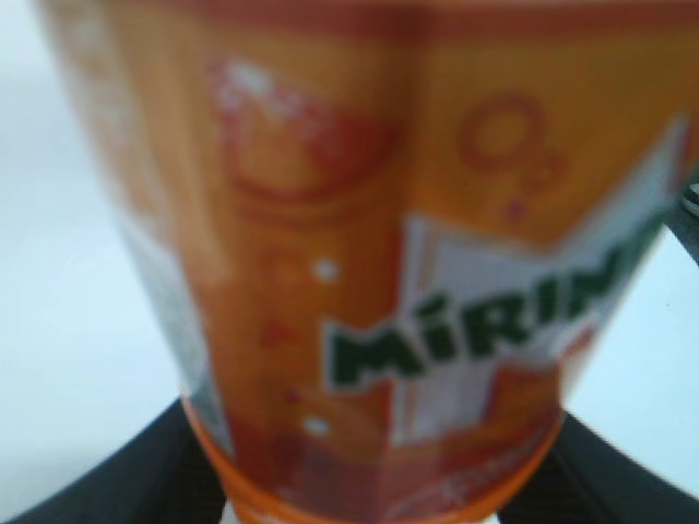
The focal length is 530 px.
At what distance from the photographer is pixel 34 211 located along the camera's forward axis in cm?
20.1

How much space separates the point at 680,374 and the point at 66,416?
0.210 meters

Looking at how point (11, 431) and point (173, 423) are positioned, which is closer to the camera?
point (173, 423)

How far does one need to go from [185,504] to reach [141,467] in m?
0.012

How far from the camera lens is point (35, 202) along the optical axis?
0.667 ft

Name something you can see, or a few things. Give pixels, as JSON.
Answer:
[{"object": "label", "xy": [371, 274]}]

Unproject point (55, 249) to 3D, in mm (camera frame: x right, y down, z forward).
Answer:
(-106, 1, 192)

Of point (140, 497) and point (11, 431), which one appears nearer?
point (140, 497)

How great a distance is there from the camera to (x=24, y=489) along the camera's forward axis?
143 mm

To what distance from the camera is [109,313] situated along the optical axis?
0.590 feet

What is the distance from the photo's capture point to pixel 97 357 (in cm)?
17.0

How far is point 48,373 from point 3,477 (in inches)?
1.21

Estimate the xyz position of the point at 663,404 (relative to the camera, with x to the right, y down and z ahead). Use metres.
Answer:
(0.110, 0.056, 0.191)

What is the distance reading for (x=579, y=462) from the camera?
78 millimetres

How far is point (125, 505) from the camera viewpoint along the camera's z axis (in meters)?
0.069

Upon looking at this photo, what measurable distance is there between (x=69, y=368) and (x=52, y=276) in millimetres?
37

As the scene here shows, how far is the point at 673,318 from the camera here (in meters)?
0.218

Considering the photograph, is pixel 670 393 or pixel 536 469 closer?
pixel 536 469
